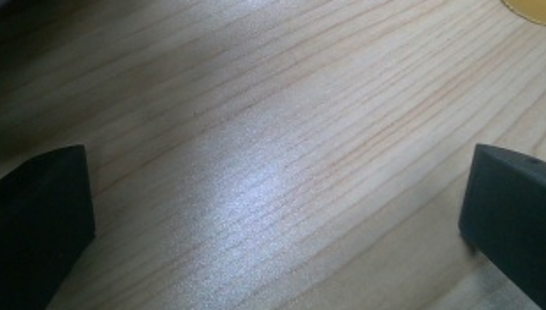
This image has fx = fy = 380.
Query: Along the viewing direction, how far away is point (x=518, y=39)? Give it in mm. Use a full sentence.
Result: The distance from the camera to point (x=518, y=39) is 132 mm.
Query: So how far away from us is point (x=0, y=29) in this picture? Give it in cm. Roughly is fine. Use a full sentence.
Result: In this image, the depth of point (x=0, y=29) is roughly 12 cm.
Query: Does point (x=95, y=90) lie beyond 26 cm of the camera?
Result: No.
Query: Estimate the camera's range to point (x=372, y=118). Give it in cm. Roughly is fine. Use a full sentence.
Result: Point (x=372, y=118) is at a depth of 12 cm.
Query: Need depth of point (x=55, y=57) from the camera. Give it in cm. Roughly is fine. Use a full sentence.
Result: Point (x=55, y=57) sits 11 cm from the camera.
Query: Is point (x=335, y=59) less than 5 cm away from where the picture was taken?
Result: No.
